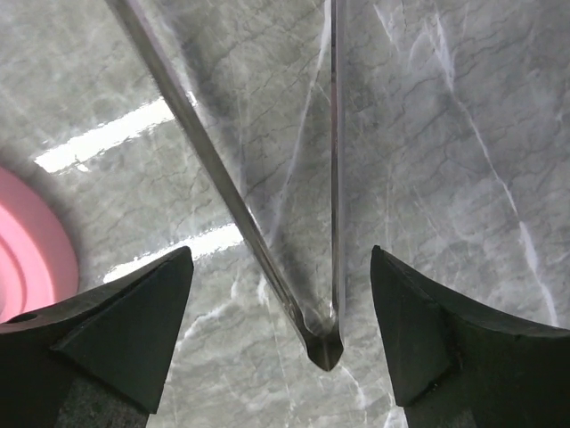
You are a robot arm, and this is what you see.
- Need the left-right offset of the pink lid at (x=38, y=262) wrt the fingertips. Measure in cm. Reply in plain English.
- 11.6 cm left, roughly.
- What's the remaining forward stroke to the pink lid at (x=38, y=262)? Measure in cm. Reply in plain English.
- Estimated 0.5 cm.
